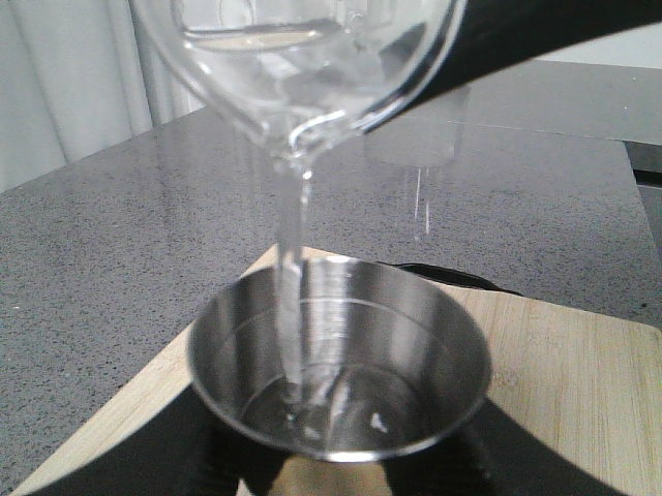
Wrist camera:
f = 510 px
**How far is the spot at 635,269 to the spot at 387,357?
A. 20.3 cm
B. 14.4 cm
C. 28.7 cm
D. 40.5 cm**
D

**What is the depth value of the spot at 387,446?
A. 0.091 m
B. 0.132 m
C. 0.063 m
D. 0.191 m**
A

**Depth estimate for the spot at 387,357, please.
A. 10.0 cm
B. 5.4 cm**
A

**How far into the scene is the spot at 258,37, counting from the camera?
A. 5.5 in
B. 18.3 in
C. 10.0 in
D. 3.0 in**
D

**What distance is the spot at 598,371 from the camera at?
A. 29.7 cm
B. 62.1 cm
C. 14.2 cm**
A

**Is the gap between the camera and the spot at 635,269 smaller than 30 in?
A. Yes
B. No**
A

